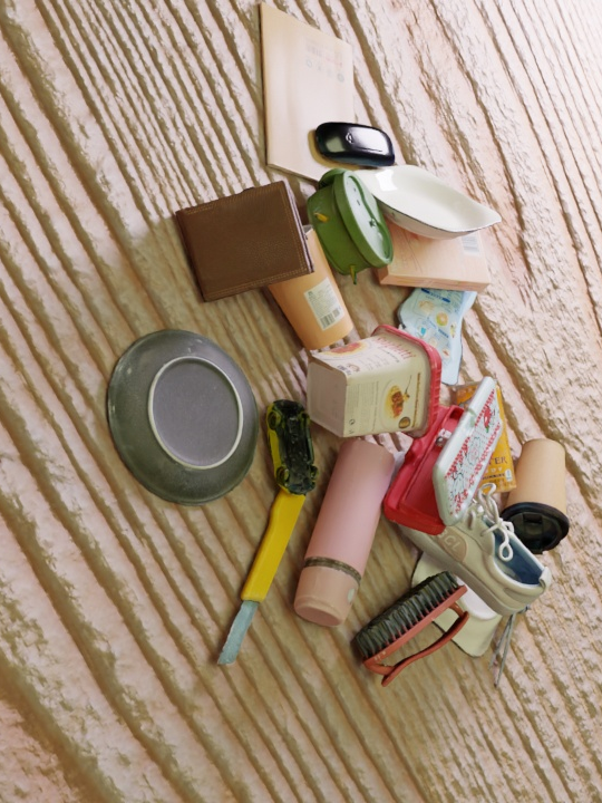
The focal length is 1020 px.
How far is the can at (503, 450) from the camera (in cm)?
132.4
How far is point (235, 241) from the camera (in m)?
1.040
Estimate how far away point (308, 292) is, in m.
1.090
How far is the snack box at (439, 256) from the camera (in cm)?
129.9
